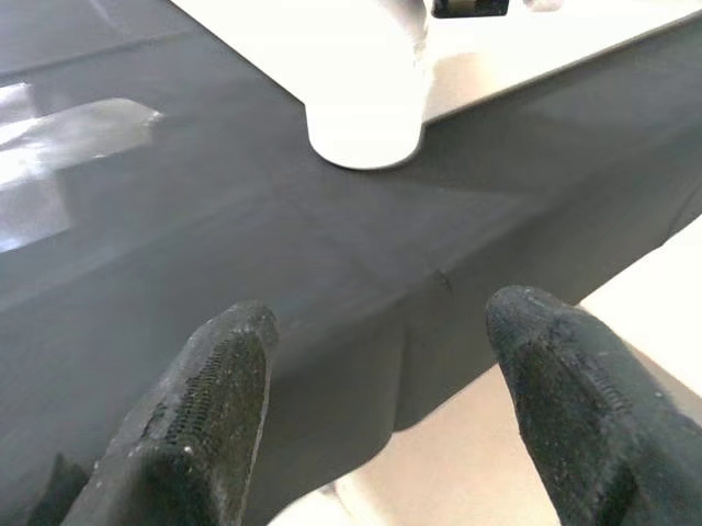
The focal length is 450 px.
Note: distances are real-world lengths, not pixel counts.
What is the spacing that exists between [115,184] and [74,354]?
9.7 centimetres

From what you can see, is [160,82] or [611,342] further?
[160,82]

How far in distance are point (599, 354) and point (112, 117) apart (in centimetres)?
28.4

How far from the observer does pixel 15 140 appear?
9.68 inches

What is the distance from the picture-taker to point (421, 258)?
192 mm

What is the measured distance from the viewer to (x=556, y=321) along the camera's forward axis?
7.7 cm

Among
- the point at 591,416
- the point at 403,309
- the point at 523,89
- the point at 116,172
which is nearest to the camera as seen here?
the point at 591,416

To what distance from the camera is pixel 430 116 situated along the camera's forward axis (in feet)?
0.842

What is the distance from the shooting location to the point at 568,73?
0.989 ft

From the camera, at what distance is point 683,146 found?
25.6cm

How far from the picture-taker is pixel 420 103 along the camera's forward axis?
0.719 feet

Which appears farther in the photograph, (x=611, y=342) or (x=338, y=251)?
(x=338, y=251)

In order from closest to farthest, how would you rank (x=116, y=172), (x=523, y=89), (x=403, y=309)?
1. (x=403, y=309)
2. (x=116, y=172)
3. (x=523, y=89)

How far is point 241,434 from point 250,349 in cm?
1.5

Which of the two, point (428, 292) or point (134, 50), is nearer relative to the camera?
point (428, 292)

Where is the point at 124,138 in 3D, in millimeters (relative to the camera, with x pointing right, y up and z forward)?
(-129, 72, 247)

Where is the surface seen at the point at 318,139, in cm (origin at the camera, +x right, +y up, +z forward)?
(-2.0, 6.7, 23.4)

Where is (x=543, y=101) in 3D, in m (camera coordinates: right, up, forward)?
(0.116, 0.104, 0.278)

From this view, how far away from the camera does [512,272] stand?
213 millimetres

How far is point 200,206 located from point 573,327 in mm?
181

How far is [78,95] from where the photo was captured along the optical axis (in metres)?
0.278

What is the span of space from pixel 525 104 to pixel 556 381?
0.246 metres

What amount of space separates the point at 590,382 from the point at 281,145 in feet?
0.695
